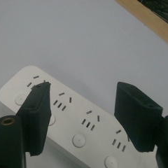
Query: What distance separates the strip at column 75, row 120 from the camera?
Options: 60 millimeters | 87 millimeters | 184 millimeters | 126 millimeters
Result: 184 millimeters
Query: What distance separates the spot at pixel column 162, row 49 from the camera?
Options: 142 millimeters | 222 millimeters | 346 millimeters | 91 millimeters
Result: 346 millimeters
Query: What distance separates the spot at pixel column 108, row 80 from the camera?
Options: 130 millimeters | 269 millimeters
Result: 269 millimeters
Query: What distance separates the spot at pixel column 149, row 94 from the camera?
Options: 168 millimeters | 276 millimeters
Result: 276 millimeters
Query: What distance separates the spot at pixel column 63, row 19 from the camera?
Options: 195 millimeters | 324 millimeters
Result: 324 millimeters
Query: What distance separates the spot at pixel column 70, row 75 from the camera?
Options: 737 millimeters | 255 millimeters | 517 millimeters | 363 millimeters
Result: 255 millimeters
